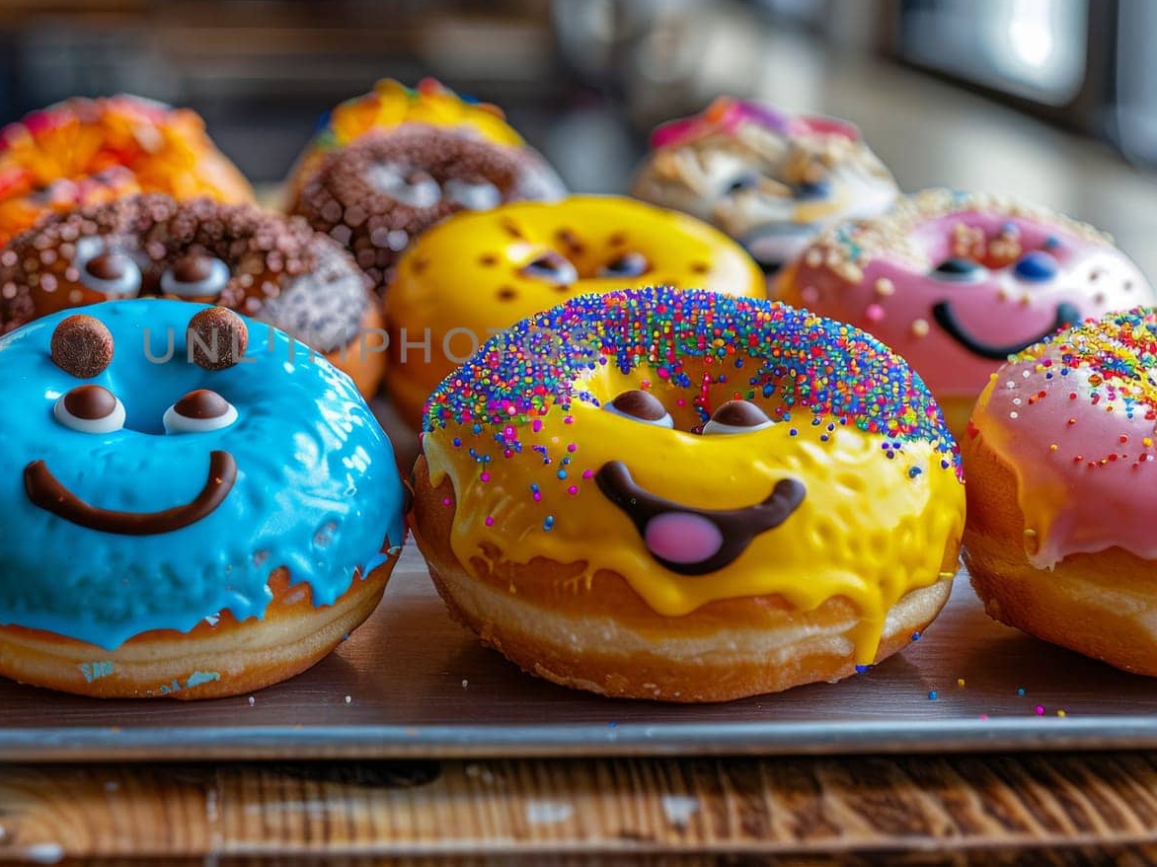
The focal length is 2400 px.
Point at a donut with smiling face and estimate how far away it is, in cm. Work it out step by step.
Position in the image: (687, 496)
Edges: (417, 482), (962, 511)
Apparent size = √((962 − 417)² + (511 − 482)²) = 546 px
Physical size ≈ 10.2 cm
Distance from the camera = focal length × physical size ÷ apparent size = 2400 × 10.2 ÷ 546 = 44.8 cm
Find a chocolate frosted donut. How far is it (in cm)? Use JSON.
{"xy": [186, 271], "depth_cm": 54.9}
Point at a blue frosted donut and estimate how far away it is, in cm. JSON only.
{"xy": [145, 504], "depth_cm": 44.2}
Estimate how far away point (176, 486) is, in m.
0.44
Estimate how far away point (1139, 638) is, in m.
0.45
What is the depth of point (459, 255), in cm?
59.1
